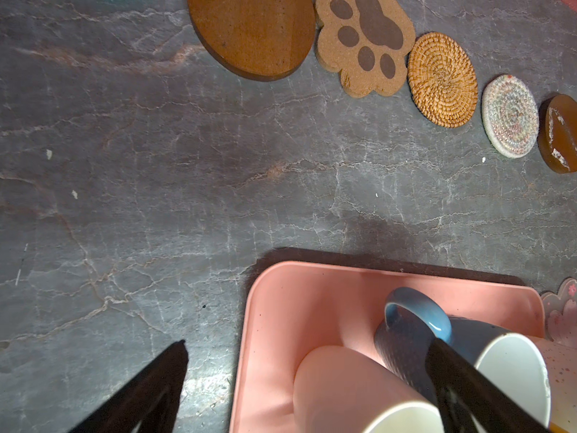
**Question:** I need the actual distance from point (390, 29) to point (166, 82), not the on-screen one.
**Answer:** 23.1 cm.

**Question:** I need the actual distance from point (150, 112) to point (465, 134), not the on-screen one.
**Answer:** 33.9 cm.

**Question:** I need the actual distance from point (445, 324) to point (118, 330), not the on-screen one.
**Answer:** 22.4 cm.

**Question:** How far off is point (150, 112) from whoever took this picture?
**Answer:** 19.6 cm.

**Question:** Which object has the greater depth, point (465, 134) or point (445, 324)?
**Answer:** Point (465, 134).

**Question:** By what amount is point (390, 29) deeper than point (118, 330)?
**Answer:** 6.9 cm.

